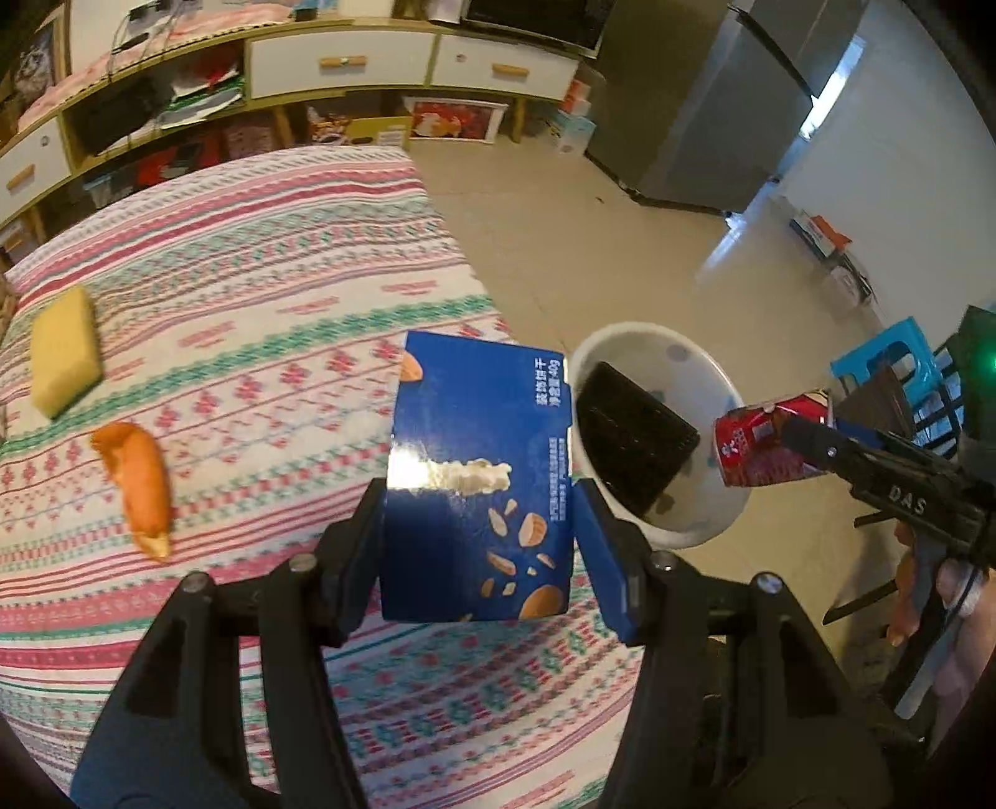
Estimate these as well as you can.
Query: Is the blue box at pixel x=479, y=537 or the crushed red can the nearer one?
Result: The blue box
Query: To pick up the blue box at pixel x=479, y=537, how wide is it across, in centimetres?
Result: Roughly 5.5cm
